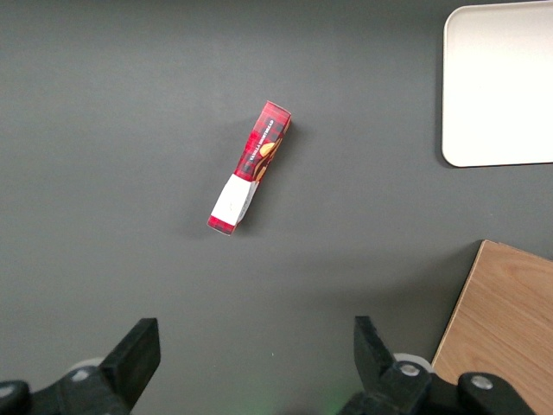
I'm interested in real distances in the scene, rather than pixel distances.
1. how far away is the spot at (477, 21) from the spot at (248, 49)
Best guess: 39.3 cm.
2. distance from the spot at (27, 148) to the spot at (31, 106)?
About 7.4 cm apart.
3. Using depth, how far is the spot at (259, 271) from the spot at (510, 73)?
That's roughly 56.6 cm.
4. i need the depth for the spot at (248, 49)
It's about 57.7 cm away.
5. From the camera, how far is the spot at (31, 106)?
Around 59.1 cm.
6. I want to know how far the spot at (27, 148) is from the camera.
I'd estimate 60.0 cm.
7. Give the depth of the spot at (92, 60) relative to the camera.
The depth is 58.0 cm.
8. Please report the distance between the lens and the spot at (477, 21).
It's roughly 56.7 cm from the lens.
